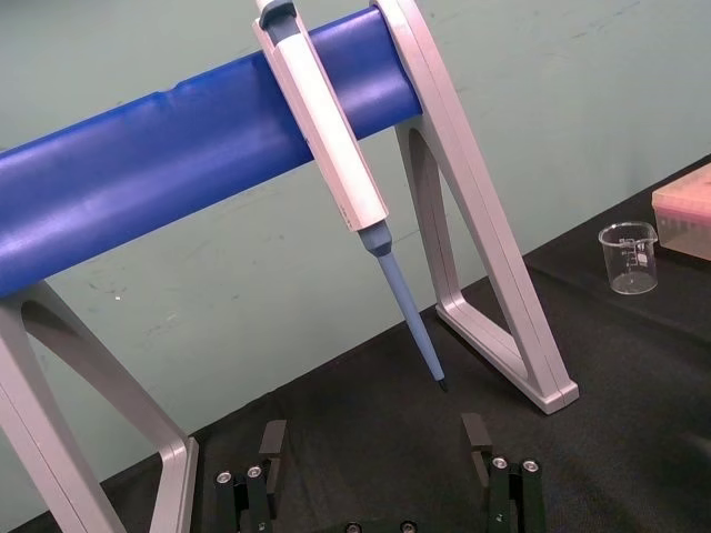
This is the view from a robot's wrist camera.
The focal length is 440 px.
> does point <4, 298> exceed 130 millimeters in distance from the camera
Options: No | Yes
Yes
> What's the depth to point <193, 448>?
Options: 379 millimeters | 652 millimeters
379 millimeters
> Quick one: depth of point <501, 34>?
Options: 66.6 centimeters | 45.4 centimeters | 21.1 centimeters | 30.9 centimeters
66.6 centimeters
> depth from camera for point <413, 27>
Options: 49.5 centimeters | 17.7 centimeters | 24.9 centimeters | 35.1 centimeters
24.9 centimeters
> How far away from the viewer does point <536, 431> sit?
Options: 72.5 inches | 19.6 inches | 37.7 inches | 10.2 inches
10.2 inches
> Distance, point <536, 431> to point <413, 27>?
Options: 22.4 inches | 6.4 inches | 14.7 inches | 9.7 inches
9.7 inches
